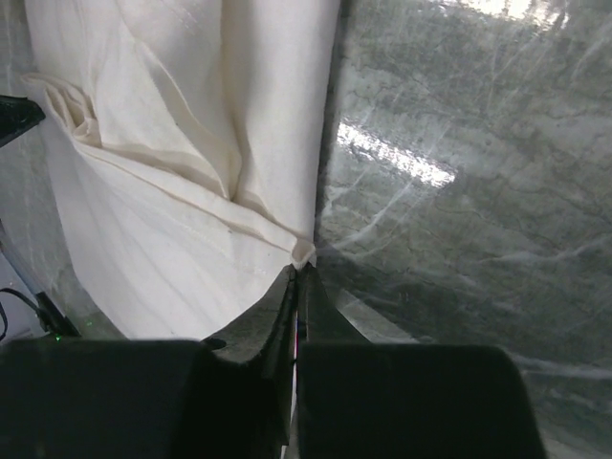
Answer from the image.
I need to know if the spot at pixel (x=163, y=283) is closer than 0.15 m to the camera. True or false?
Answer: False
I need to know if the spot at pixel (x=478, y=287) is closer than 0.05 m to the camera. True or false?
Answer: False
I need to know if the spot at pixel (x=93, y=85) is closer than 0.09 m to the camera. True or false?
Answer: False
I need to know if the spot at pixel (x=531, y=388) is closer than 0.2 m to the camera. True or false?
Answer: True
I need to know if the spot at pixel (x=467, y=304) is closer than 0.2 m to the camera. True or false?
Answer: True
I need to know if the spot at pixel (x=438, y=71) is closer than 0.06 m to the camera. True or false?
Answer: False
